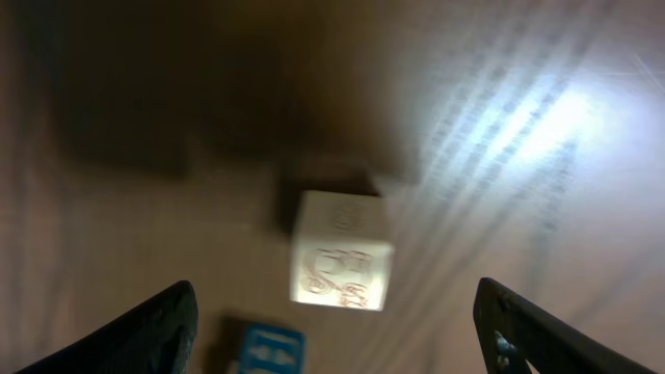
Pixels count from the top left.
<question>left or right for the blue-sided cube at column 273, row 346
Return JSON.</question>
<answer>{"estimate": "left"}</answer>
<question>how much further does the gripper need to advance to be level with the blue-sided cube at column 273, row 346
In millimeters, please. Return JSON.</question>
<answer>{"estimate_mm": 40}</answer>
